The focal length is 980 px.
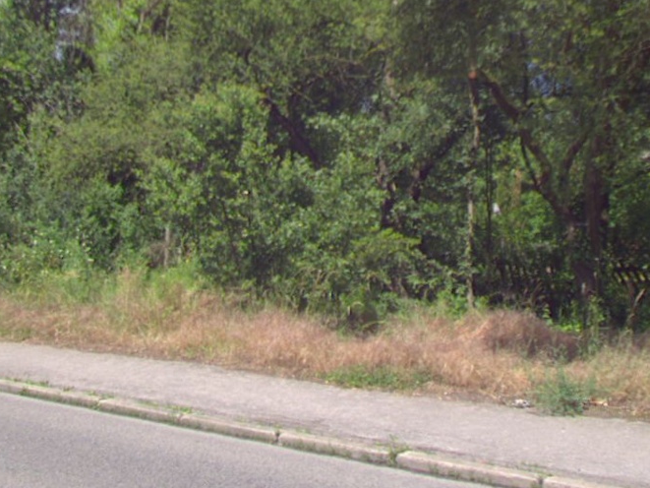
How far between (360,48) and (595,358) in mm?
8554

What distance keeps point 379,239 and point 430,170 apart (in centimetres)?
384

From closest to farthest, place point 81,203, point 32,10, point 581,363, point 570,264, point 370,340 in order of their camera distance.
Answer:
1. point 581,363
2. point 370,340
3. point 570,264
4. point 81,203
5. point 32,10

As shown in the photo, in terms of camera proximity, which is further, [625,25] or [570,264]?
[570,264]

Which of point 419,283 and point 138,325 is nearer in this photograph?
point 138,325

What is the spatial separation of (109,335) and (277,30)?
19.1 feet

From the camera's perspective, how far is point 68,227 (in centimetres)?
1745

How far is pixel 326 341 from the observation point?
32.0ft

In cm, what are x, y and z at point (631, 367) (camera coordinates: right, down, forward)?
(249, 97, 835)

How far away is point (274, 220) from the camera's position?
11709 millimetres

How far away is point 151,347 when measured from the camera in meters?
11.1

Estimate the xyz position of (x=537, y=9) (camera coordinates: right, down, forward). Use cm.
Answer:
(186, -202, 880)

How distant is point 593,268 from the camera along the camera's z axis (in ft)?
53.7

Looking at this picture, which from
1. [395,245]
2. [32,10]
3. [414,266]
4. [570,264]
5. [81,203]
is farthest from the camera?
[32,10]

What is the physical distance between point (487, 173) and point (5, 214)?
7.91 meters

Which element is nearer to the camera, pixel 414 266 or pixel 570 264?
pixel 414 266

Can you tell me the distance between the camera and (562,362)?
8972 millimetres

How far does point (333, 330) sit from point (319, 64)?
22.7ft

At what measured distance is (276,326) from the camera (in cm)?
1035

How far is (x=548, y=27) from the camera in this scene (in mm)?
8904

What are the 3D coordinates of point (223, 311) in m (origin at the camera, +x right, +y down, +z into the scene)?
(-1.27, 0.80, 12.09)

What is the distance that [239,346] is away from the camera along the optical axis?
10.4 meters

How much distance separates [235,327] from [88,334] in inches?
81.9
